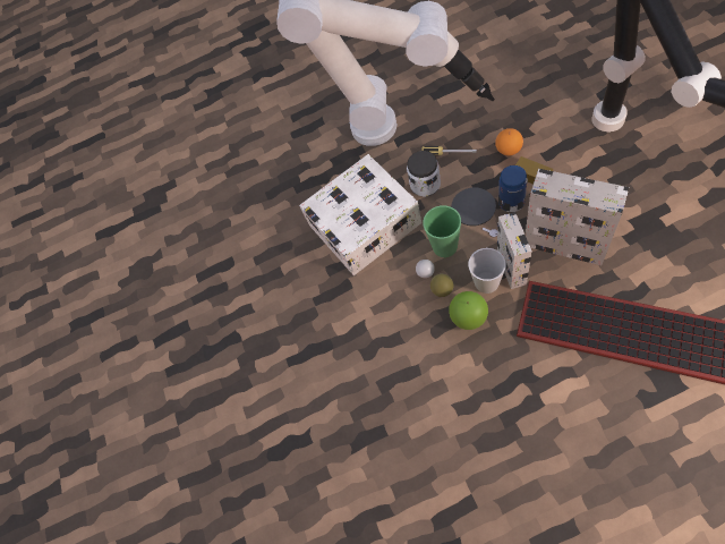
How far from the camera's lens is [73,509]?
1290 mm

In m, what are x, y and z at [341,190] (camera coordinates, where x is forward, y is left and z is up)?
(1.404, 0.049, 0.190)

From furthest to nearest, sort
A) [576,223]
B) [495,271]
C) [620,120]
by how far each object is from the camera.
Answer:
[620,120]
[495,271]
[576,223]

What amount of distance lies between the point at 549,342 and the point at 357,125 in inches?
27.68

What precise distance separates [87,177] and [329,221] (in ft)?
2.59

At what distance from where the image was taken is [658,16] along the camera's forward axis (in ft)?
3.63

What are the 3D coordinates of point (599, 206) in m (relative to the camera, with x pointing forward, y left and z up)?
(1.130, -0.447, 0.123)

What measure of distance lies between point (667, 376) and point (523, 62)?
0.88 metres

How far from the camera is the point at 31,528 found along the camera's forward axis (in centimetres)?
128.8

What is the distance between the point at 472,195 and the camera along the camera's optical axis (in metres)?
1.44

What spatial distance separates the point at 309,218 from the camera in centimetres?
139.7

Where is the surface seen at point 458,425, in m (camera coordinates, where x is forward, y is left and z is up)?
(1.220, -0.195, -0.312)

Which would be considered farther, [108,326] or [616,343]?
[108,326]

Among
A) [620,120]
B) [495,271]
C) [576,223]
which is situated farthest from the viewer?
[620,120]

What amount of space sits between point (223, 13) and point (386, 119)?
0.74 m

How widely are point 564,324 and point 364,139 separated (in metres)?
0.68

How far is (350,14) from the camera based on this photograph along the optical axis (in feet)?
4.09

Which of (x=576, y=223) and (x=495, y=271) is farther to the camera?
(x=495, y=271)

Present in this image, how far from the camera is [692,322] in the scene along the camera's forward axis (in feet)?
3.96

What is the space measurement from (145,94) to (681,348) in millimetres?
1580

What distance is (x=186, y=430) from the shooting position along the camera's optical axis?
1.32 meters

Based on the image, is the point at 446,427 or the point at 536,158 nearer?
the point at 446,427

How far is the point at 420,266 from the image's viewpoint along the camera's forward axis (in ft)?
4.41
